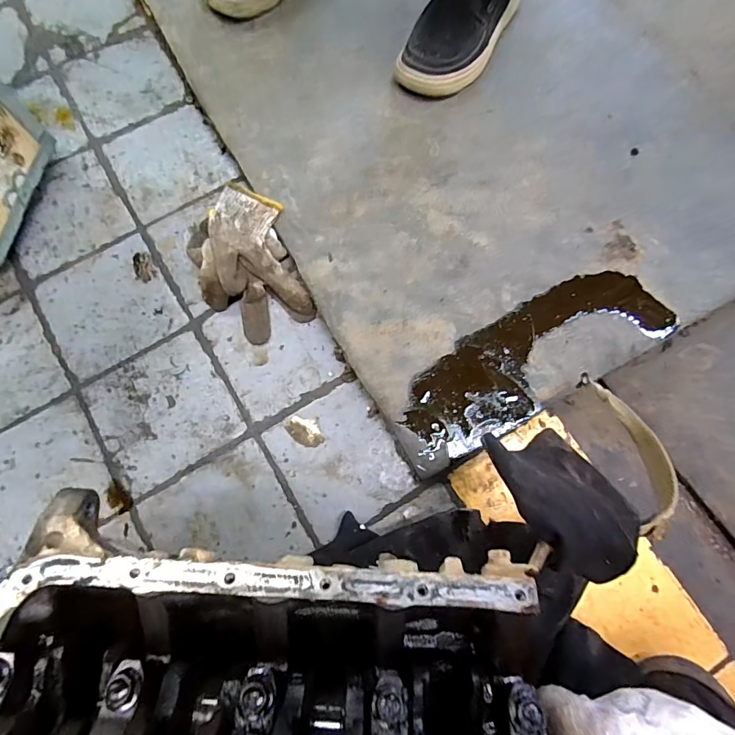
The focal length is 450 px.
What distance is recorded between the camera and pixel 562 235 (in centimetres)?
59.6

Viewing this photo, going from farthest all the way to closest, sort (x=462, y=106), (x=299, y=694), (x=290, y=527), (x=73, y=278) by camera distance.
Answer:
1. (x=462, y=106)
2. (x=73, y=278)
3. (x=290, y=527)
4. (x=299, y=694)

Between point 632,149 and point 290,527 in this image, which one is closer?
point 290,527

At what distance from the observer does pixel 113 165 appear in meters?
0.62

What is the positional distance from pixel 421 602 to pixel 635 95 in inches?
29.12

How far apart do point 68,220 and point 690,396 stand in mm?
823

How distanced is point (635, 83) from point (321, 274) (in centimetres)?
54.6

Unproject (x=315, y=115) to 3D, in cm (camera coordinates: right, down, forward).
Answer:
(-7.2, -34.7, 62.5)

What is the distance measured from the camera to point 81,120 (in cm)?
63.6

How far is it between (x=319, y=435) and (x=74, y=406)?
0.29 m

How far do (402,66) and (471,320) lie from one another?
1.228 feet

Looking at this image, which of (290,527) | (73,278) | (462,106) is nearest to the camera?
(290,527)

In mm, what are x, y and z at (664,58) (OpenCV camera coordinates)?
(440, -459, 673)

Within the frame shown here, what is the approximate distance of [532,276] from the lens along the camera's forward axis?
1.865ft

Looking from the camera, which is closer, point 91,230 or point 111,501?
point 111,501

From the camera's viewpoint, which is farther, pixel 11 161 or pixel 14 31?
pixel 14 31

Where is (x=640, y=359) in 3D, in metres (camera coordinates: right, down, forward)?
(0.337, -0.010, 0.561)

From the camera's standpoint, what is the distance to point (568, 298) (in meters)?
0.56

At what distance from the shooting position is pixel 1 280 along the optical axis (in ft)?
1.88

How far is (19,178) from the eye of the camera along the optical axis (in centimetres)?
55.5

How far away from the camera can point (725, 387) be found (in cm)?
56.4

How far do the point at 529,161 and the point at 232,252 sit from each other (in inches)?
16.49

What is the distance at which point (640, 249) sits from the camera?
1.936ft
